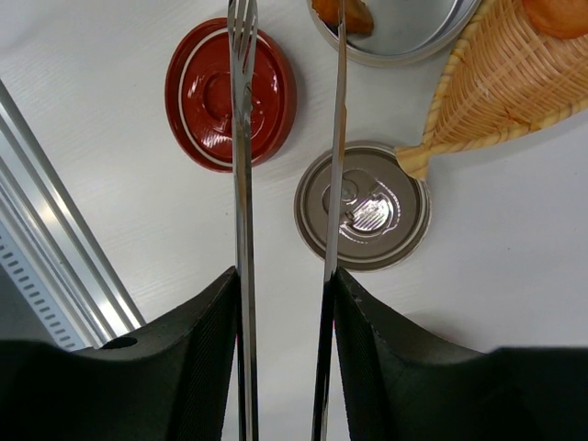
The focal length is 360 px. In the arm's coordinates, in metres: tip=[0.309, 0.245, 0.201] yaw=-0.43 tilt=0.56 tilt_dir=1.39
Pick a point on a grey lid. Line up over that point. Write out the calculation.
Grey lid: at (384, 204)
Where the gripper would land: (318, 182)
Offset right in the image ≈ 0.058 m
Offset up in the image ≈ -0.016 m
Image right, in the arm's axes = (cos(yaw), sin(yaw)) = (cos(-0.43), sin(-0.43)) = (0.909, -0.417)
Image up, in the arm's axes = (-sin(yaw), cos(yaw)) = (0.417, 0.909)
Move = offset right * image right + offset up * image up = 0.058 * (0.909, -0.417) + (-0.016) * (0.417, 0.909) = (0.046, -0.039) m
New position = tip + move = (0.309, 0.245) + (0.046, -0.039) = (0.355, 0.206) m
Distance to move = sqrt(0.046^2 + (-0.039)^2) = 0.060 m
Lined up before moving (within 0.02 m)? 0.060 >= 0.02, so no
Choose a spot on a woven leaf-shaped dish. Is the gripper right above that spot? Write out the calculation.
Woven leaf-shaped dish: at (513, 80)
Where the gripper would land: (318, 182)
Offset right in the image ≈ 0.142 m
Offset up in the image ≈ 0.085 m
Image right, in the arm's axes = (cos(yaw), sin(yaw)) = (cos(-0.43), sin(-0.43)) = (0.909, -0.417)
Image up, in the arm's axes = (-sin(yaw), cos(yaw)) = (0.417, 0.909)
Move = offset right * image right + offset up * image up = 0.142 * (0.909, -0.417) + 0.085 * (0.417, 0.909) = (0.165, 0.018) m
New position = tip + move = (0.309, 0.245) + (0.165, 0.018) = (0.474, 0.263) m
Distance to move = sqrt(0.165^2 + 0.018^2) = 0.166 m
Lined up (within 0.02 m)? 0.166 >= 0.02, so no
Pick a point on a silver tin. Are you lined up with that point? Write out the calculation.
Silver tin: at (413, 29)
Where the gripper would land: (318, 182)
Offset right in the image ≈ 0.067 m
Offset up in the image ≈ 0.120 m
Image right, in the arm's axes = (cos(yaw), sin(yaw)) = (cos(-0.43), sin(-0.43)) = (0.909, -0.417)
Image up, in the arm's axes = (-sin(yaw), cos(yaw)) = (0.417, 0.909)
Move = offset right * image right + offset up * image up = 0.067 * (0.909, -0.417) + 0.120 * (0.417, 0.909) = (0.111, 0.081) m
New position = tip + move = (0.309, 0.245) + (0.111, 0.081) = (0.420, 0.326) m
Distance to move = sqrt(0.111^2 + 0.081^2) = 0.137 m
Lined up (within 0.02 m)? 0.137 >= 0.02, so no
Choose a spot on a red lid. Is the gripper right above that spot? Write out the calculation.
Red lid: at (198, 77)
Where the gripper would land: (318, 182)
Offset right in the image ≈ -0.103 m
Offset up in the image ≈ 0.086 m
Image right, in the arm's axes = (cos(yaw), sin(yaw)) = (cos(-0.43), sin(-0.43)) = (0.909, -0.417)
Image up, in the arm's axes = (-sin(yaw), cos(yaw)) = (0.417, 0.909)
Move = offset right * image right + offset up * image up = -0.103 * (0.909, -0.417) + 0.086 * (0.417, 0.909) = (-0.058, 0.121) m
New position = tip + move = (0.309, 0.245) + (-0.058, 0.121) = (0.251, 0.366) m
Distance to move = sqrt((-0.058)^2 + 0.121^2) = 0.134 m
Lined up (within 0.02 m)? 0.134 >= 0.02, so no
